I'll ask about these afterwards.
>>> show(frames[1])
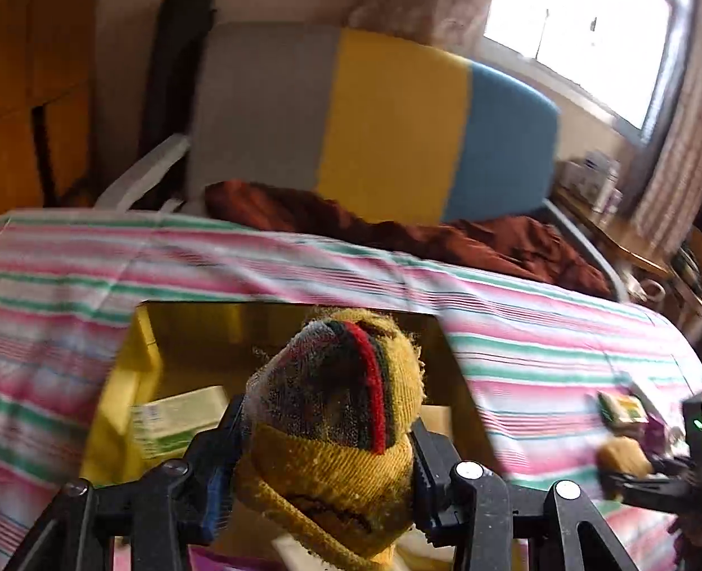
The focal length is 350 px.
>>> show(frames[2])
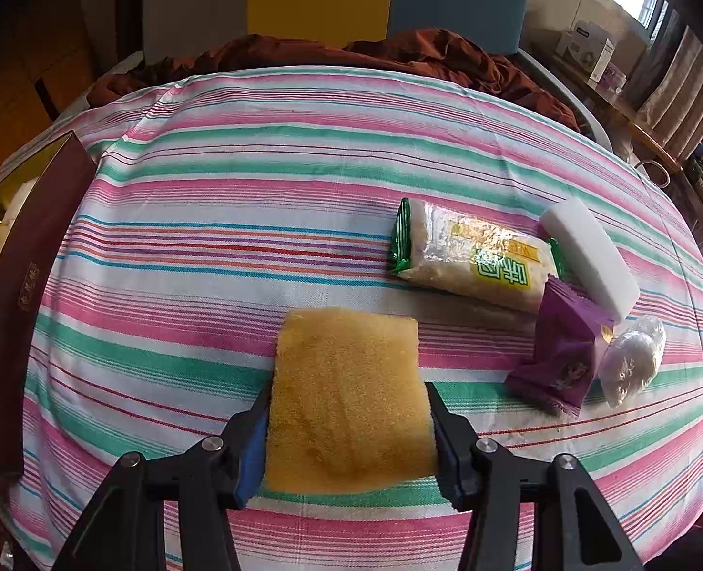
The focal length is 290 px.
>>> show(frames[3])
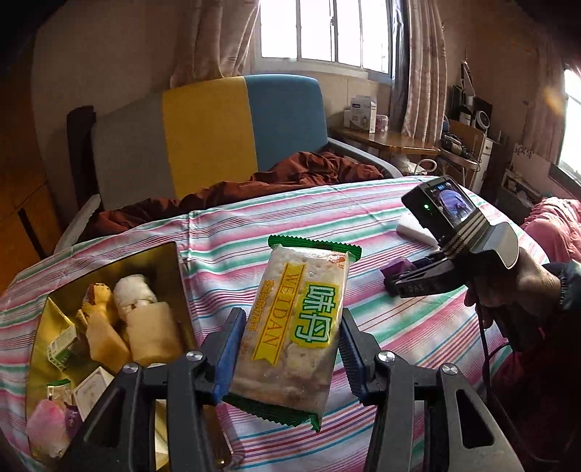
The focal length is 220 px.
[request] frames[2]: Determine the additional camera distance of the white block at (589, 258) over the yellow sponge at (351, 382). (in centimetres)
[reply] About 5.5 centimeters.
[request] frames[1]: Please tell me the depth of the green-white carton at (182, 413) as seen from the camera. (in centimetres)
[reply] Somewhere near 21.2 centimeters.
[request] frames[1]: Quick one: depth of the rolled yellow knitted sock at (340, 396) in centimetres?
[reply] Roughly 7.5 centimeters.
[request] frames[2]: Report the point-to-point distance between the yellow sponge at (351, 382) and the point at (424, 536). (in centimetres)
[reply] Roughly 8.2 centimeters in a straight line.
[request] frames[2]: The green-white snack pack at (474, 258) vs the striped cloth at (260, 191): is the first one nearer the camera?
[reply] yes
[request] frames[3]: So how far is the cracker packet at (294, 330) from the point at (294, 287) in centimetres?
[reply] They're about 2.4 centimeters apart.
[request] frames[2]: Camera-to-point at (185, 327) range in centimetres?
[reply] 12.7 centimeters.
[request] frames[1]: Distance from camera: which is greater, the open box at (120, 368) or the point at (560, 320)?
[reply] It's the point at (560, 320).
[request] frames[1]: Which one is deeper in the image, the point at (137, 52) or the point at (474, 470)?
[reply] The point at (137, 52), by depth.
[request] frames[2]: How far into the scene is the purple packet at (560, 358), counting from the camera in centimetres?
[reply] Roughly 10.5 centimeters from the viewpoint.
